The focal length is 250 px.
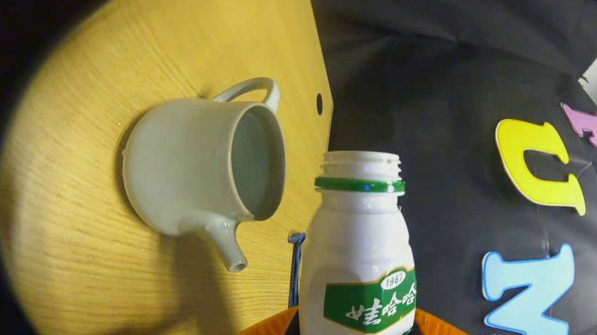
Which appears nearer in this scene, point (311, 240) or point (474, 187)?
point (311, 240)

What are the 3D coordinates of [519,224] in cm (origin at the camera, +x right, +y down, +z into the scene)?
(44.3, 11.1, 31.3)

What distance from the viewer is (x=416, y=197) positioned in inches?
16.80

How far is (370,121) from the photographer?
0.55m

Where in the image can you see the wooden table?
[82, 249]

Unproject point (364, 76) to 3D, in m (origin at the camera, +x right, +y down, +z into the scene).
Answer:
(0.155, -0.278, 0.567)

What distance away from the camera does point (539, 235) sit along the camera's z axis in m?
0.28

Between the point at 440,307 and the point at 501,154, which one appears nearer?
the point at 440,307

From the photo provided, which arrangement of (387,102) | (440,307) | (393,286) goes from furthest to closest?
(387,102) → (440,307) → (393,286)

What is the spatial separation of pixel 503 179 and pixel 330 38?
0.62 metres

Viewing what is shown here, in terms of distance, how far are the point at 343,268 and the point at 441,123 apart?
559 millimetres

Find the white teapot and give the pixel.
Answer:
(200, 166)

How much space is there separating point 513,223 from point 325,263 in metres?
0.49

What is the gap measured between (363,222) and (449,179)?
44.8 cm

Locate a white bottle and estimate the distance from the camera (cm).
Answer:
(358, 255), 7.4 cm

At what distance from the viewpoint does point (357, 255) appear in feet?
0.24

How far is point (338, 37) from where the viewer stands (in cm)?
59.3

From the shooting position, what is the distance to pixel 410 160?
1.566 ft

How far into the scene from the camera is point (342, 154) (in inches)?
3.47

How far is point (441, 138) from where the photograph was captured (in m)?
0.48
